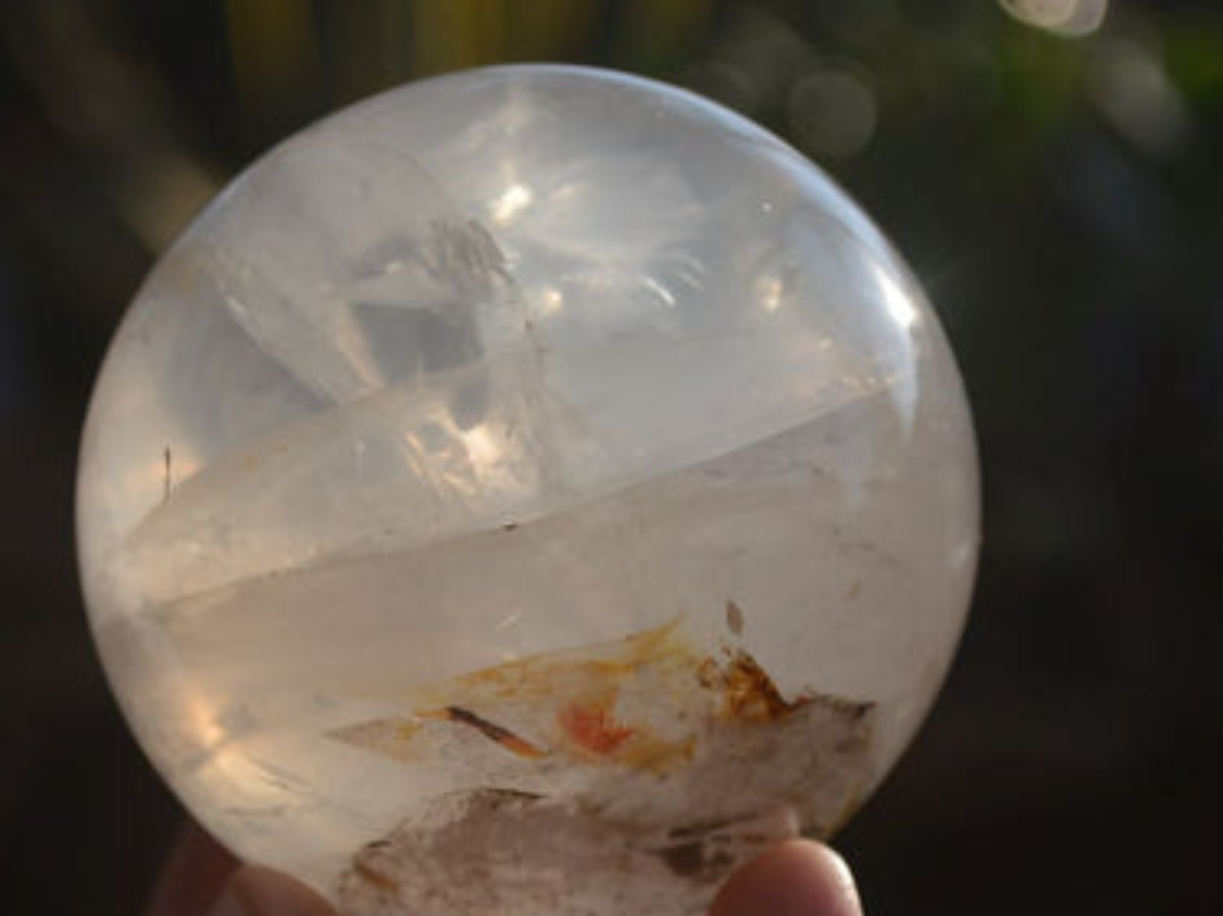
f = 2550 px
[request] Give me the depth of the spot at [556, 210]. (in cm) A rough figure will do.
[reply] 26 cm
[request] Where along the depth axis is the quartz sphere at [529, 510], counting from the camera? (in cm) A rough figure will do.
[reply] 25 cm
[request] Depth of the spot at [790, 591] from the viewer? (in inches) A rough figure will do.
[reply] 10 in
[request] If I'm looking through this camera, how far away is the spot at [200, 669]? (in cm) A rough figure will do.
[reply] 26 cm
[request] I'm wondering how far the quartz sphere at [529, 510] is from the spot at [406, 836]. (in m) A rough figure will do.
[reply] 0.04 m
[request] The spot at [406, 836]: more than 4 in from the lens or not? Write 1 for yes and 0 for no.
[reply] 1
